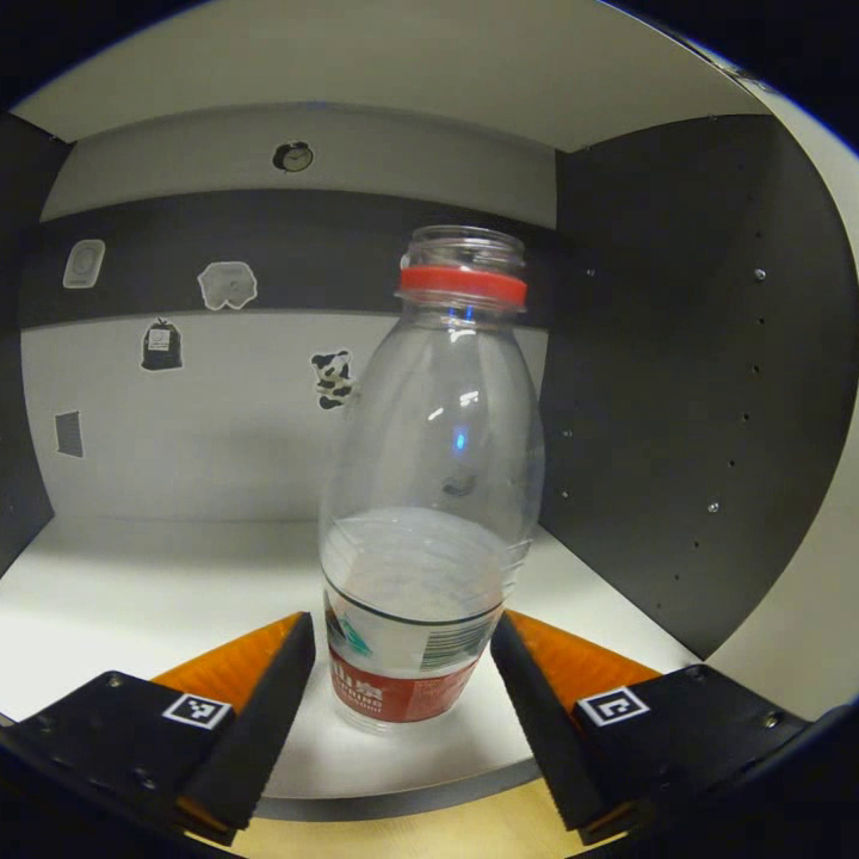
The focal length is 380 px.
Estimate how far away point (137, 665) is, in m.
0.145
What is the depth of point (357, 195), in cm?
25.3
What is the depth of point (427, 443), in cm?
8.9
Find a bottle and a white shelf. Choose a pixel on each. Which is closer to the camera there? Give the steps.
Bottle: pixel (428, 477), depth ≈ 9.0 cm
White shelf: pixel (116, 597), depth ≈ 19.5 cm
Comparison: 9.0 < 19.5
Closer: bottle
